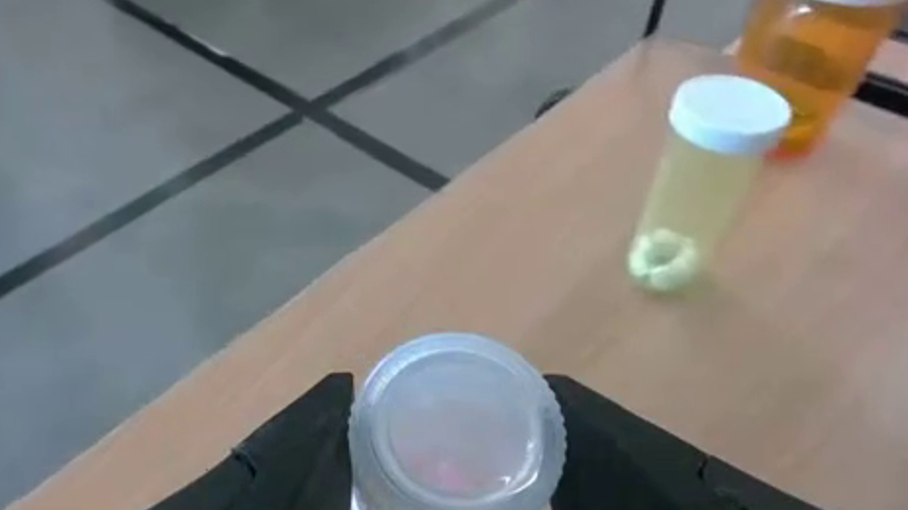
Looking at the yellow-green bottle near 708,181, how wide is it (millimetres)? 25 mm
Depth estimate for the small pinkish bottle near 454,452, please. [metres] 0.093 m
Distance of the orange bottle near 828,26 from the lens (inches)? 7.8 in
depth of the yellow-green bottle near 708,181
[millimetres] 166 mm
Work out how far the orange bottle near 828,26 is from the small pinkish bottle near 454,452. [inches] 7.8 in
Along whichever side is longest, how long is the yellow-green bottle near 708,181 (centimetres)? 6.1 cm
